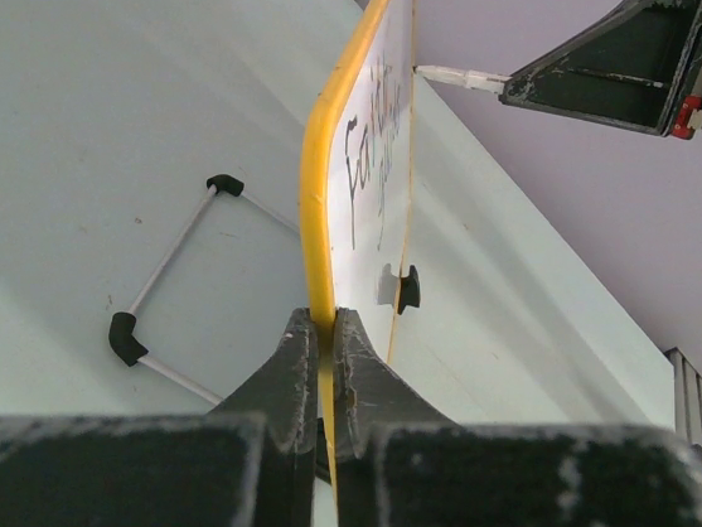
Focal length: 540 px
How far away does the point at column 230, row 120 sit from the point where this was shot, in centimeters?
41.5
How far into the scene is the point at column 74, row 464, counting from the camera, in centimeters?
3.2
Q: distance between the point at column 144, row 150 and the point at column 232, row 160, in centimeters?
6.9
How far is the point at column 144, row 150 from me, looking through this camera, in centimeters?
33.7
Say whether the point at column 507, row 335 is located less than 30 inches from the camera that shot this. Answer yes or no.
Yes
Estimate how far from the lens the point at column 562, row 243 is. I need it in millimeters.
762
